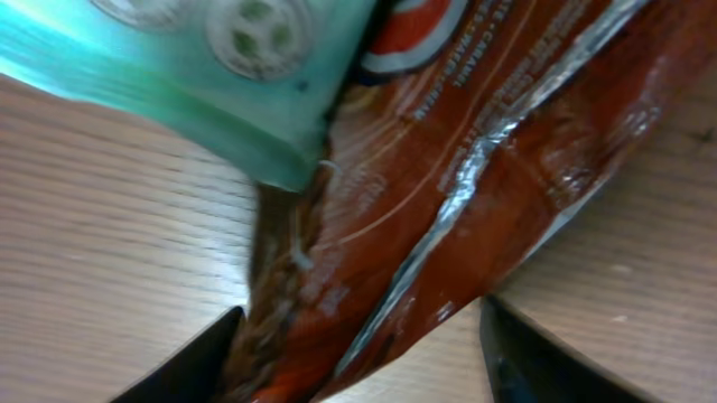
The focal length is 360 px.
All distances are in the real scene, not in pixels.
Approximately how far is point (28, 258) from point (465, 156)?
0.117 meters

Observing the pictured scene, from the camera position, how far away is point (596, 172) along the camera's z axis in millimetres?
61

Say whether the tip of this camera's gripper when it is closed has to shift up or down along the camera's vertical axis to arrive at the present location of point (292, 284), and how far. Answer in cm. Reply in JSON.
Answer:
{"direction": "up", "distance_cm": 2.0}

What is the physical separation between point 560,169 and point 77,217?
11.1 centimetres

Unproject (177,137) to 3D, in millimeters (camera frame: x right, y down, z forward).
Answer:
(-41, -14, 83)

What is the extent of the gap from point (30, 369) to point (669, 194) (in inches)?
7.60

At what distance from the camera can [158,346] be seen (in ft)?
0.368

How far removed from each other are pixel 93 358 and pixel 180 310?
40 millimetres

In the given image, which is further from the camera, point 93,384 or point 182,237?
point 93,384

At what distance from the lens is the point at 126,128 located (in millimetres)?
82

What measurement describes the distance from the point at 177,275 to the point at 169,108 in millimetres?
59

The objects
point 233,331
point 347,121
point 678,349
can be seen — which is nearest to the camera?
point 347,121

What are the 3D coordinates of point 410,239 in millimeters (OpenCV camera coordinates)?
(9, 7, 62)

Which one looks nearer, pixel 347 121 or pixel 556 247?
pixel 347 121

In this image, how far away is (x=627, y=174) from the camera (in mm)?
83

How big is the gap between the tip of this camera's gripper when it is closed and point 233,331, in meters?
0.030

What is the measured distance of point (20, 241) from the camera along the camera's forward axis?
9.7 centimetres

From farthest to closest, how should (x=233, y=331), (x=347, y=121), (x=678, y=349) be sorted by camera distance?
(x=678, y=349)
(x=233, y=331)
(x=347, y=121)

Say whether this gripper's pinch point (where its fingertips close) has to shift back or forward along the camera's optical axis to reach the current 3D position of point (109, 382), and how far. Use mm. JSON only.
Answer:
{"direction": "forward", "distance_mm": 26}

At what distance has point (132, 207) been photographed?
9.1cm

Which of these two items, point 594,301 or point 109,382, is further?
point 109,382

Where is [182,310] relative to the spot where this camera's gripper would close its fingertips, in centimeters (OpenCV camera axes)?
(-5.0, -0.2, 1.1)

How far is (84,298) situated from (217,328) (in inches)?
2.14

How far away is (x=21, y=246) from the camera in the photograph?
97 mm

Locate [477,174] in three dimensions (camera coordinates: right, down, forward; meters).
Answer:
(0.021, -0.004, 0.061)

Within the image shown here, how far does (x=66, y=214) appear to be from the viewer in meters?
0.093

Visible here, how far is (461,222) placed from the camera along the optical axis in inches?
2.46
